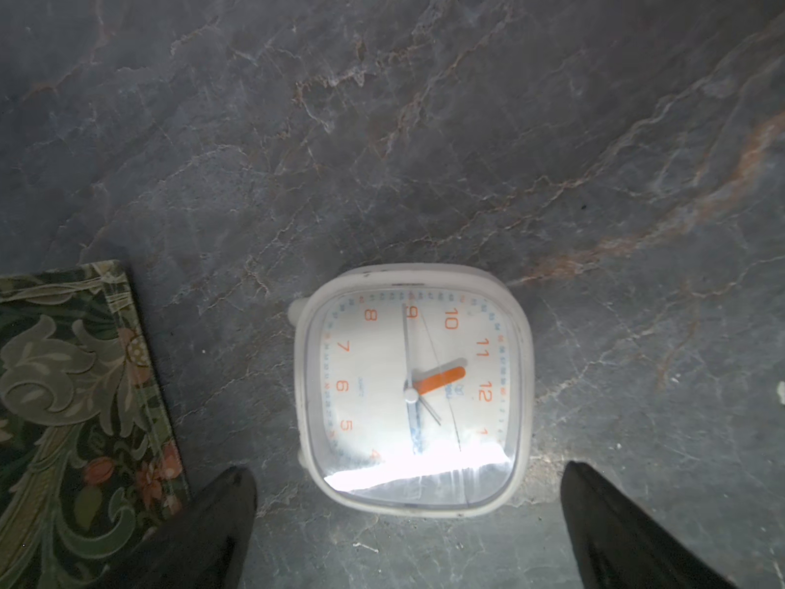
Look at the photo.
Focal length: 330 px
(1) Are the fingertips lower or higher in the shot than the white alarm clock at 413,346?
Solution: lower
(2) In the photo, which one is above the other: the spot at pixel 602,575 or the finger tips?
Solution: the finger tips
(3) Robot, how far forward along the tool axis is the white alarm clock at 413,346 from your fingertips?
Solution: 4.7 centimetres
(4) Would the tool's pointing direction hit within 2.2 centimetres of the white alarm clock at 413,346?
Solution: yes
